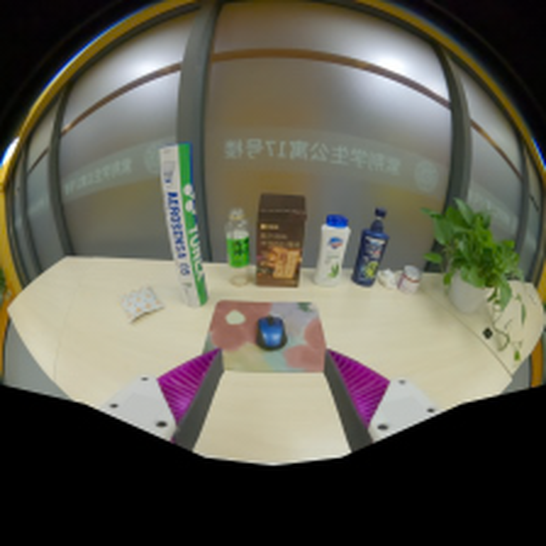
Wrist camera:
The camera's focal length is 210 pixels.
**To give the dark blue bottle at 374,242 more sideways clearance from the mouse at 271,335, which way should the dark blue bottle at 374,242 be slid in the image, left or right?**
Right

**If I crop a thin strip at a time from the right side, which of the dark blue bottle at 374,242 or the mouse at 271,335 stays in the picture longer?**
The mouse

**Which has less clearance from the photo's top edge, the white bottle at 337,232 or the mouse at 271,335?**
The white bottle

